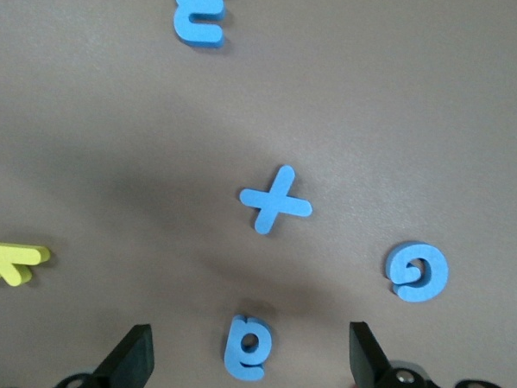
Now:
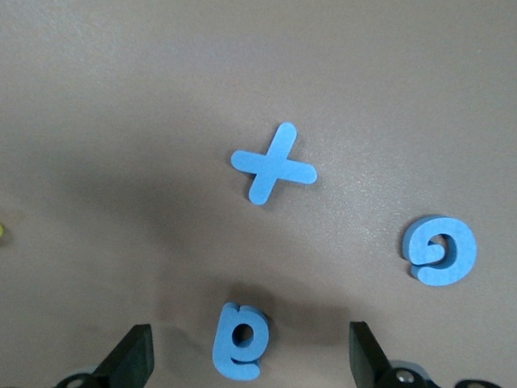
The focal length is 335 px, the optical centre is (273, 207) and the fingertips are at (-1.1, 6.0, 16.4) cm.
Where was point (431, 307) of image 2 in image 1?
[410, 319]
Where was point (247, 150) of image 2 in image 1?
[253, 189]
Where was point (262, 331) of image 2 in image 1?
[266, 339]
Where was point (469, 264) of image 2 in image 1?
[442, 284]
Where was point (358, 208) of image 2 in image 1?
[348, 235]
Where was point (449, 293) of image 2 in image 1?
[425, 308]
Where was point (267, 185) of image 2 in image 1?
[270, 217]
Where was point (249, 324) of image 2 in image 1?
[255, 333]
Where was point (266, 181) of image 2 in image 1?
[269, 214]
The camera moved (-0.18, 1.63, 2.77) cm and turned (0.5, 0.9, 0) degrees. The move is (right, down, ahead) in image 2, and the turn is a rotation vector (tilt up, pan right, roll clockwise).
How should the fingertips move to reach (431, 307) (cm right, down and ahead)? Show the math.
In image 1: (410, 319)
Lens distortion: small
Without the rotation = (410, 319) rotated by (-0.5, -0.9, 0) degrees = (404, 322)
Parallax in x = 404 − 431 = -27 px
Pixels from centre = 404 − 273 = 131 px
Depth = (focal length × move right − pixels from centre × move ahead) / parallax = (335 × (-0.18) − 131 × 2.77) / (-27) = (-60.3 − 362.87) / (-27) = -423.17 / (-27) = 15.7 cm
Right of the camera = (x − centre x) × depth / focal length = (431 − 273) × 15.7 / 335 = 7.4 cm
Down from the camera = (y − centre y) × depth / focal length = (307 − 207) × 15.7 / 335 = 4.7 cm
From the fingertips = (right, down, depth) − fingertips = (7.4, 4.7, 15.7) − (-1.1, 6.0, 16.4) = (8.5, -1.3, -0.7) cm
Would closing now pinch that exact spot? no
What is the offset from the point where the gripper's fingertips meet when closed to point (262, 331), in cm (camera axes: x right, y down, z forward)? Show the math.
In image 1: (266, 339)
Lens distortion: small
Without the rotation = (266, 339) rotated by (-0.5, -0.9, 0) degrees = (261, 342)
Parallax in y = 342 − 331 = 11 px
Pixels from centre = 342 − 207 = 135 px
Depth = (focal length × move down − pixels from centre × move ahead) / parallax = (335 × 1.63 − 135 × 2.77) / 11 = (546.05 − 373.95) / 11 = 172.1 / 11 = 15.6 cm
Right of the camera = (x − centre x) × depth / focal length = (262 − 273) × 15.6 / 335 = -0.5 cm
Down from the camera = (y − centre y) × depth / focal length = (331 − 207) × 15.6 / 335 = 5.8 cm
From the fingertips = (right, down, depth) − fingertips = (-0.5, 5.8, 15.6) − (-1.1, 6.0, 16.4) = (0.6, -0.2, -0.8) cm
Would closing now pinch that exact spot? yes
